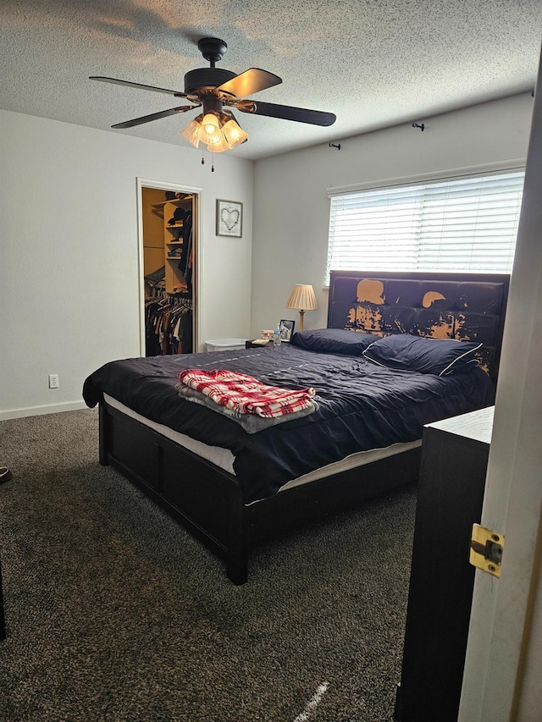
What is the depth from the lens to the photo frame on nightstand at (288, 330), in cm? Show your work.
Opposite edges: (287, 319), (287, 341)
Actual size across the line of sight: about 23.6 cm
Size in the image = 341 - 319 = 22 px
Focal length: about 470 px
Depth = focal length * actual size / size in the image = 470 * 23.6 / 22 = 504.2 cm
